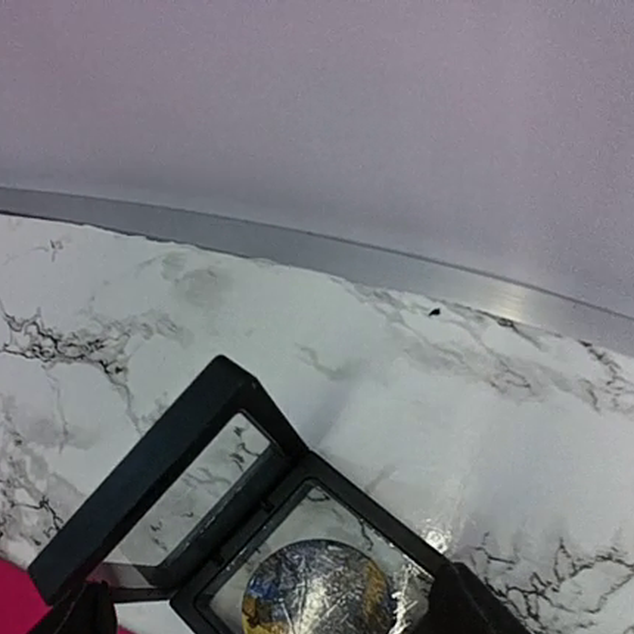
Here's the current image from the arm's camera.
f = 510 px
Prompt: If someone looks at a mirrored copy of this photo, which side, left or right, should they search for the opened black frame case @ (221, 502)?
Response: right

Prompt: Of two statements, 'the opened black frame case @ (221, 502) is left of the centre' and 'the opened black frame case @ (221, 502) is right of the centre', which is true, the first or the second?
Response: the first

